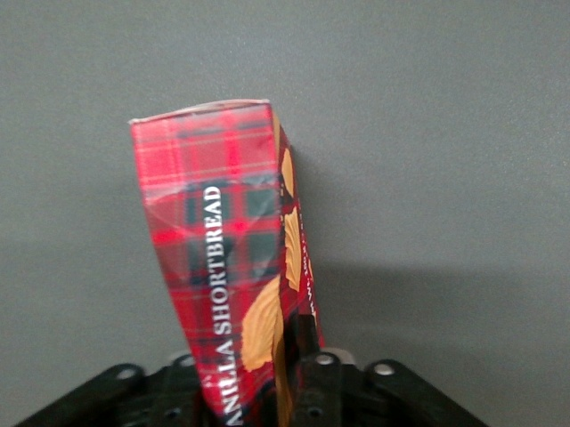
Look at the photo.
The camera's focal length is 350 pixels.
Which lies at the greater depth: the box at <227, 286> or the point at <511, 172>? Reply in plain English. That's the point at <511, 172>.
